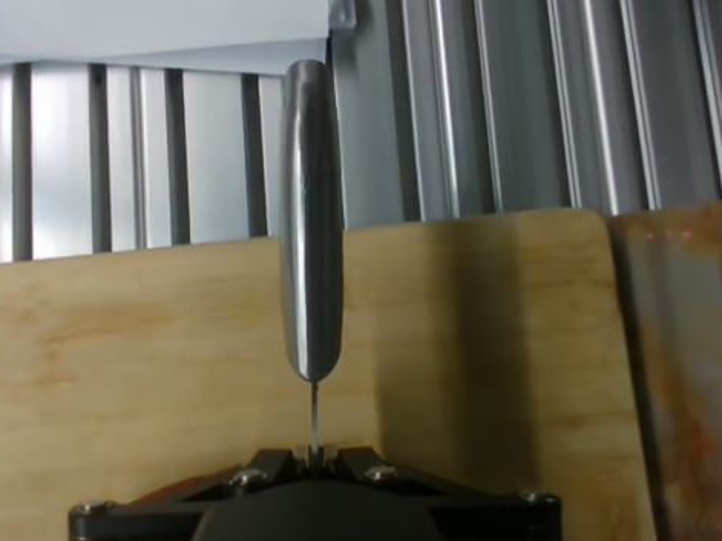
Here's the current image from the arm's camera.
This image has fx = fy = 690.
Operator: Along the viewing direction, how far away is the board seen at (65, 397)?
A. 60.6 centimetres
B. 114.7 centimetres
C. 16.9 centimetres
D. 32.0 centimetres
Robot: D
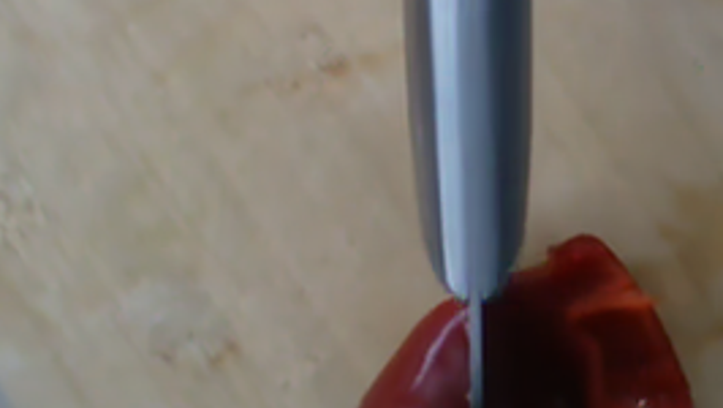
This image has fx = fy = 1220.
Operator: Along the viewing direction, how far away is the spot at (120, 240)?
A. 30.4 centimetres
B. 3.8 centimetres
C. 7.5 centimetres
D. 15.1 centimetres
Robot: A
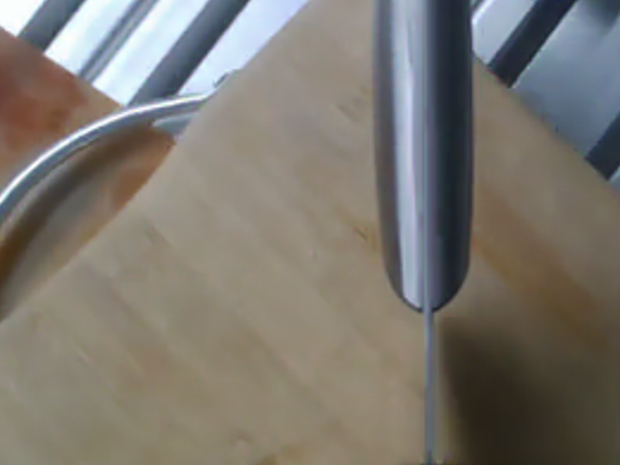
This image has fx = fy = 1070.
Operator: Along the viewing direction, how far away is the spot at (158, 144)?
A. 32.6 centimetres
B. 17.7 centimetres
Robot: A
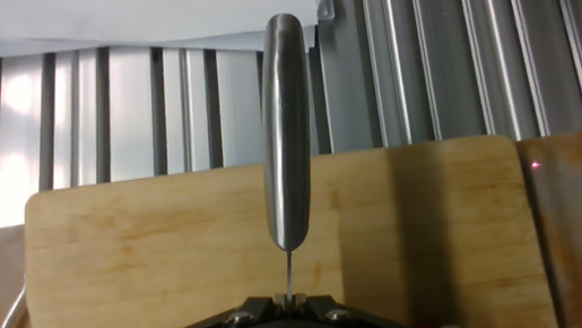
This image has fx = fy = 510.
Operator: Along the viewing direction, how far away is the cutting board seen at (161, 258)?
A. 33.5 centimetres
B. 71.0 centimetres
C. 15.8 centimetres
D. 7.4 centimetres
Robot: A
